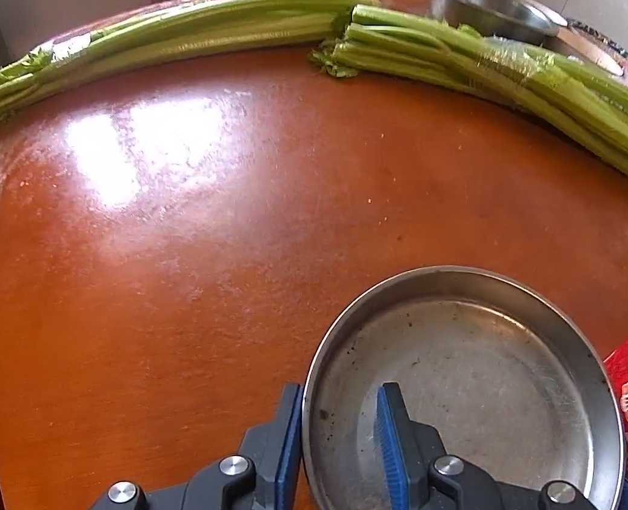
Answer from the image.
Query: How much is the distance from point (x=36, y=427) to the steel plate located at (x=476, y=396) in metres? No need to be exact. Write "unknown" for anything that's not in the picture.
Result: 0.20
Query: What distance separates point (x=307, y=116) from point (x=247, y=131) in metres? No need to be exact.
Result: 0.04
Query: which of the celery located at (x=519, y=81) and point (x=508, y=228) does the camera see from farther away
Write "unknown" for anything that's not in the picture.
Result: celery located at (x=519, y=81)
